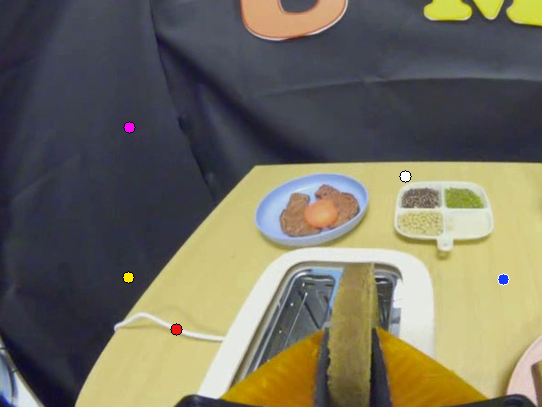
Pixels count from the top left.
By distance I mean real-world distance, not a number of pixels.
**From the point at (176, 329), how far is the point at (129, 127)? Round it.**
24 inches

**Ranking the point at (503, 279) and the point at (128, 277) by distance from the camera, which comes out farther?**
the point at (128, 277)

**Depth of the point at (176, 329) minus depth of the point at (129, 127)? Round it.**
-13 inches

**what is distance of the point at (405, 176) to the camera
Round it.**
23 inches

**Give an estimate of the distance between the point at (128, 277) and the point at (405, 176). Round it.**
31 inches

